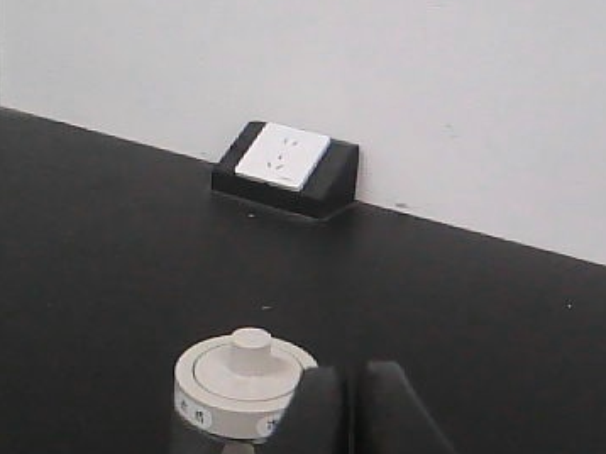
The depth of the surface at 44,195 is 0.912 m.
The camera sees the surface at 550,207 at a depth of 0.881 m.
The estimated depth of the surface at 478,241 from the camera is 0.897 m.
The camera depth at the surface at 297,231 is 0.878 m.
The direct distance between the surface at 44,195 and the surface at 478,241 works out to 0.468 m.
By my estimate, the surface at 329,361 is 0.644 m from the camera.
Of the surface at 283,195 and the surface at 261,432, the shallower in depth is the surface at 261,432.
Measured point to point, the surface at 550,207 and the surface at 283,195 are 0.290 m apart.
